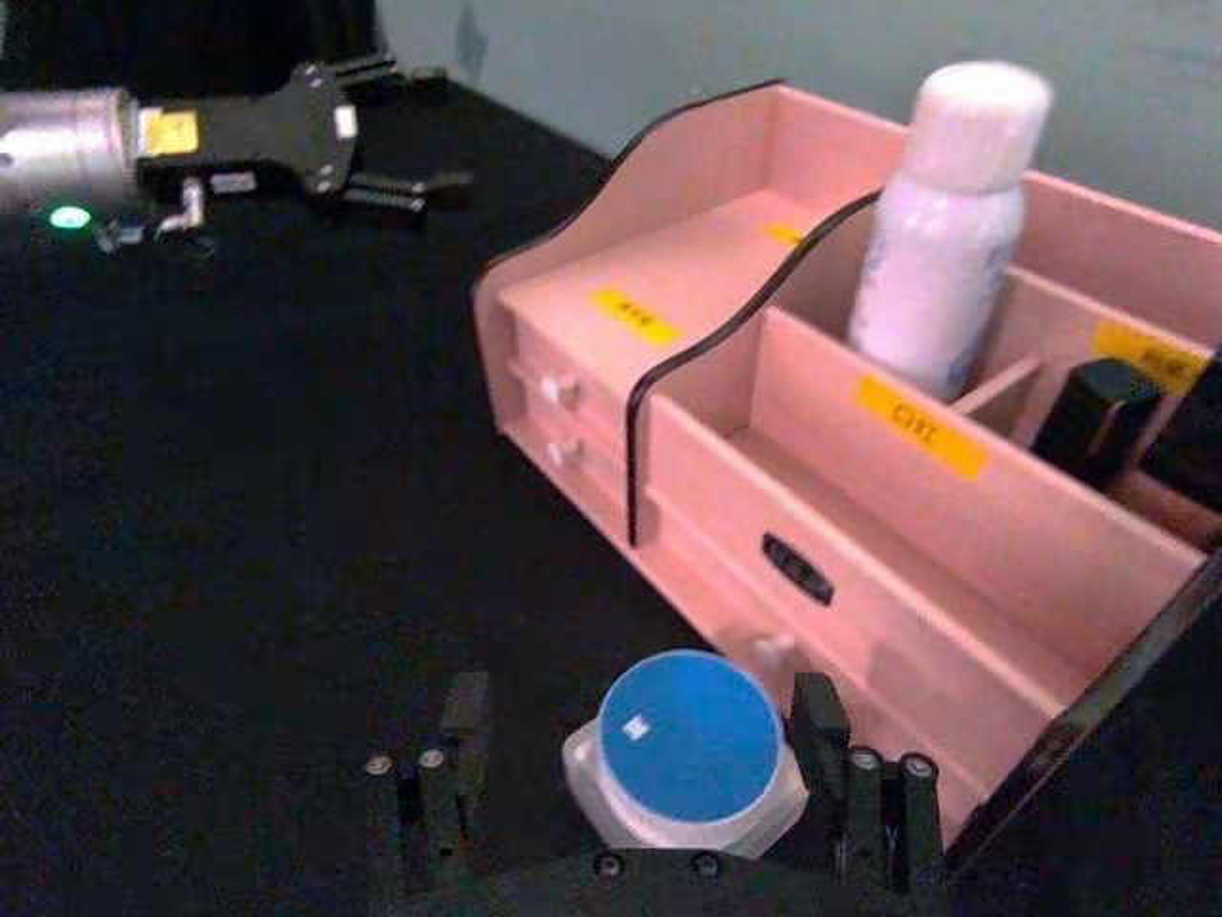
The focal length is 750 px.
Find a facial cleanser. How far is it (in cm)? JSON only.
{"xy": [949, 228], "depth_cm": 22.6}
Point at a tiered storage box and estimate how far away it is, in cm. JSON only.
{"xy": [669, 325], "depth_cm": 32.0}
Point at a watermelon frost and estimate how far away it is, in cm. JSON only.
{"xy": [688, 751], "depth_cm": 21.4}
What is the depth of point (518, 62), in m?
0.718
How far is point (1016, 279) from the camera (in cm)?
26.3
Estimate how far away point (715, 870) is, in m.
0.103
